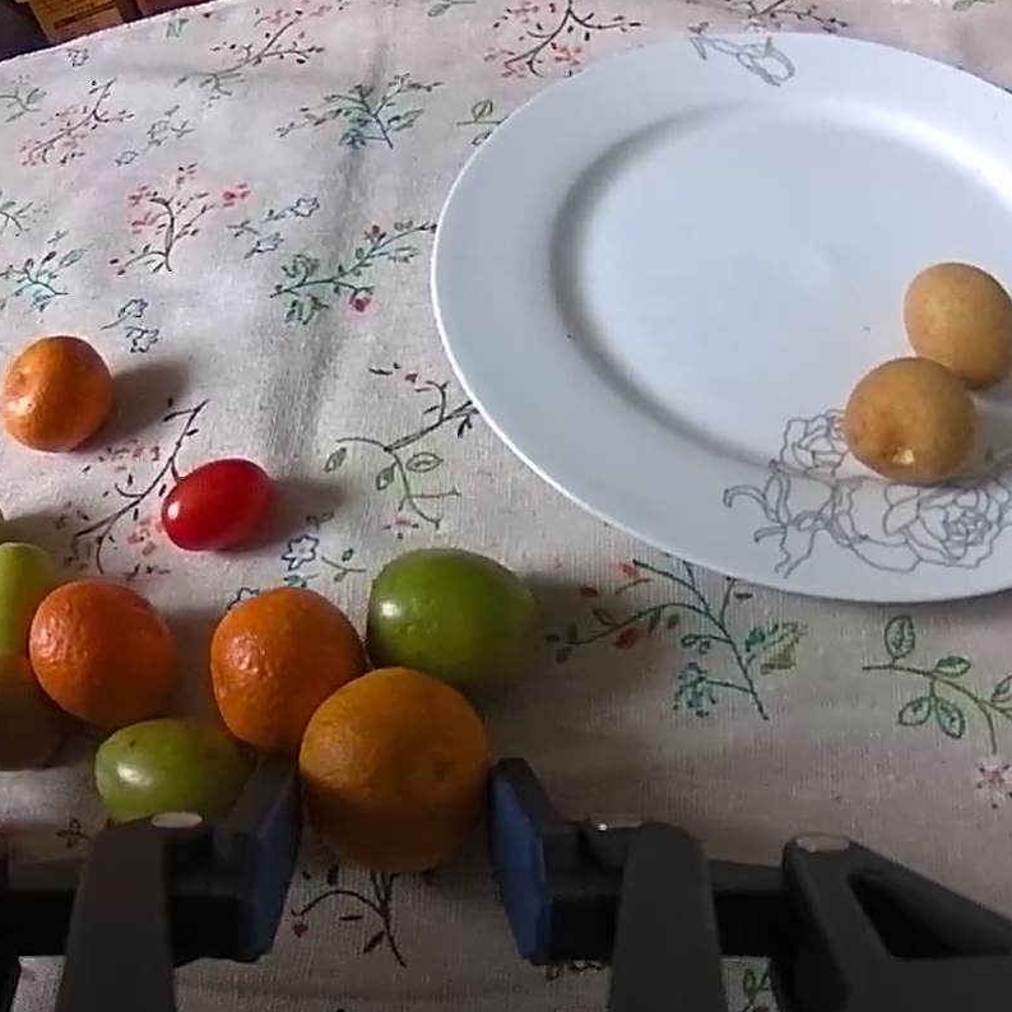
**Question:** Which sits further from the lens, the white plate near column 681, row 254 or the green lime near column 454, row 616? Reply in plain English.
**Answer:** Of the pair the green lime near column 454, row 616 and the white plate near column 681, row 254, the one farther out is the white plate.

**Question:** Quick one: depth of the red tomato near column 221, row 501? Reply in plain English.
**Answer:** The red tomato near column 221, row 501 lies at roughly 21.7 cm from the camera.

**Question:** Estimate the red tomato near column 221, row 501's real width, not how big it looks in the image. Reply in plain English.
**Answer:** Measured across, the red tomato near column 221, row 501 comes to 2.6 cm.

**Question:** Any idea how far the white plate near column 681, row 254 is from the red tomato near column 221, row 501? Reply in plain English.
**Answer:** The straight-line distance between the white plate near column 681, row 254 and the red tomato near column 221, row 501 is 13.5 cm.

